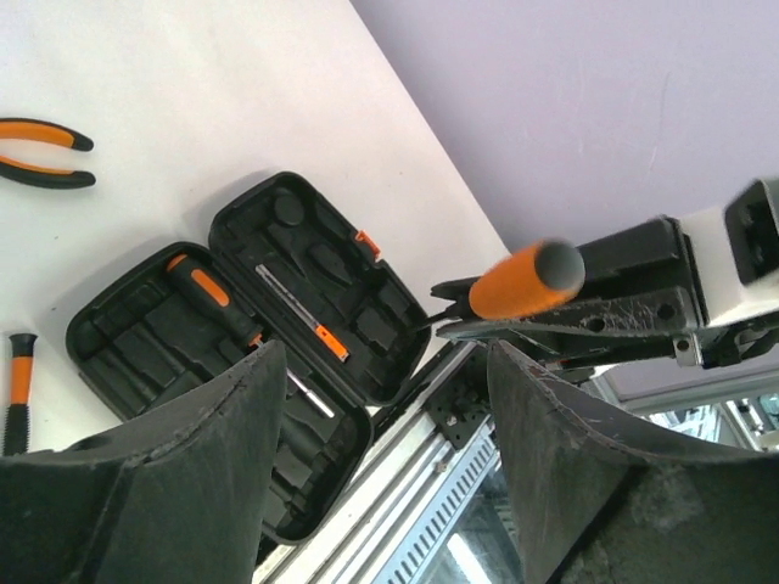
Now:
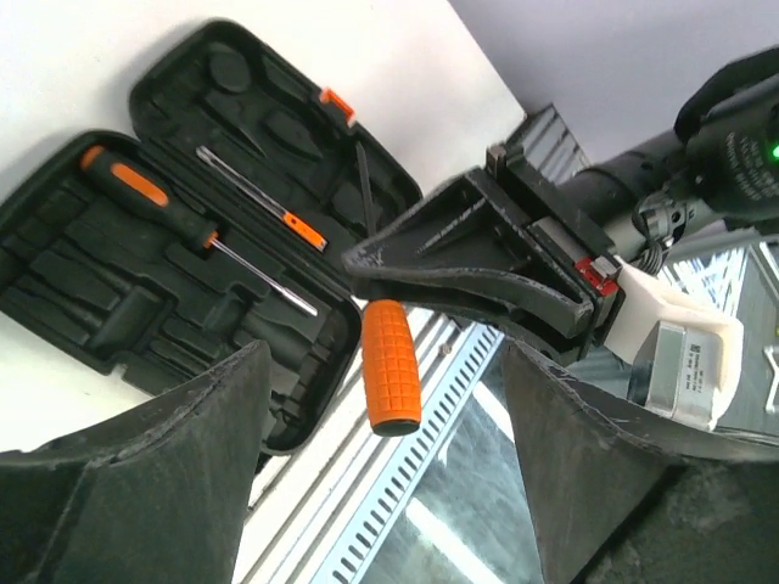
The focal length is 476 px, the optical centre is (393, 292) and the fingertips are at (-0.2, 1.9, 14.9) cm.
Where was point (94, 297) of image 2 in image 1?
[156, 374]
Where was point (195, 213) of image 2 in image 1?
[247, 316]
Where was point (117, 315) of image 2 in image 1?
[169, 392]
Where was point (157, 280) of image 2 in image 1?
[207, 367]
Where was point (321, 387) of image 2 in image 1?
[329, 485]
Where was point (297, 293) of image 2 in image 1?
[319, 395]
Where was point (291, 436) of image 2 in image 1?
[296, 529]
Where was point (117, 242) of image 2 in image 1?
[182, 331]
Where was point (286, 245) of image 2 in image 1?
[316, 352]
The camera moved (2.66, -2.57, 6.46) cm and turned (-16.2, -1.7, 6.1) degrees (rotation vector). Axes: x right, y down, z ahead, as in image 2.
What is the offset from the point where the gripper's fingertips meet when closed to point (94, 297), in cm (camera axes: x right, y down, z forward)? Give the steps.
Match in image 1: (156, 374)
Lens distortion: small
With the camera's turn undone = (156, 374) rotated by (16.2, 1.7, -6.1) degrees = (179, 262)
Parallax in x = 179 − 94 = 85 px
Pixels from centre = 179 − 393 = -214 px
Depth = (focal length × move right − pixels from centre × move ahead) ÷ parallax = (476 × 2.66 − (-214) × 6.46) ÷ 85 = (1266.16 − (-1382.44)) ÷ 85 = 2648.6 ÷ 85 = 31.2 cm
Right of the camera ≈ -19.9 cm
Down from the camera ≈ 0.3 cm
Offset = (right, down, depth) − fingertips = (-19.9, 0.3, 31.2) − (-0.2, 1.9, 14.9) = (-19.7, -1.6, 16.3) cm
Is that point where the fingertips would close? no
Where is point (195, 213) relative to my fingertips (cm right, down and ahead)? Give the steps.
Match in image 1: (247, 316)
Lens distortion: small
With the camera's turn undone = (247, 316) rotated by (16.2, 1.7, -6.1) degrees = (256, 195)
Parallax in x = 256 − 195 = 61 px
Pixels from centre = 256 − 393 = -137 px
Depth = (focal length × move right − pixels from centre × move ahead) ÷ parallax = (476 × 2.66 − (-137) × 6.46) ÷ 61 = (1266.16 − (-885.02)) ÷ 61 = 2151.18 ÷ 61 = 35.3 cm
Right of the camera = (x − centre x) × depth ÷ focal length = (195 − 393) × 35.3 ÷ 476 = -14.7 cm
Down from the camera = (y − centre y) × depth ÷ focal length = (213 − 292) × 35.3 ÷ 476 = -5.9 cm
Offset = (right, down, depth) − fingertips = (-14.7, -5.9, 35.3) − (-0.2, 1.9, 14.9) = (-14.5, -7.8, 20.4) cm
Is that point where the fingertips would close? no
